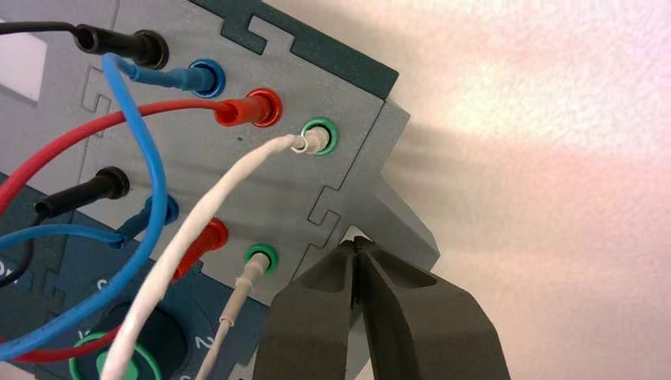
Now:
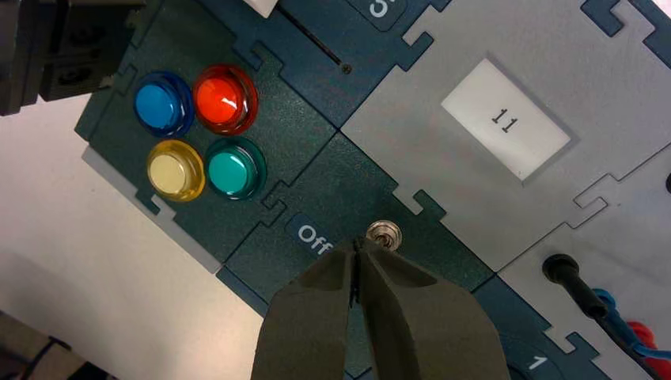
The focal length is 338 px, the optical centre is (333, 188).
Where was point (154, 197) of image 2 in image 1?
out of view
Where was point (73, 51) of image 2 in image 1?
moved
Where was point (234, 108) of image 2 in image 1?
out of view
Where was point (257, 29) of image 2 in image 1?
out of view
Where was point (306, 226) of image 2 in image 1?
out of view
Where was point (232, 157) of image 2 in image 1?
out of view
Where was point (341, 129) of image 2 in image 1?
out of view
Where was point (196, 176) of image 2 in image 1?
out of view
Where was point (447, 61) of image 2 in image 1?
out of view
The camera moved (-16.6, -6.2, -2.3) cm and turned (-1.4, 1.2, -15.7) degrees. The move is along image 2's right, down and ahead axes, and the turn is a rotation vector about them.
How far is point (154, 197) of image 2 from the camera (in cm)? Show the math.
Match in image 1: out of view, so can't triangulate
Depth by eye ≈ 18.0 cm
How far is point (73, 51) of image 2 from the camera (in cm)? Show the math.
Match in image 1: it moved, so can't triangulate
Depth by eye ≈ 8.6 cm
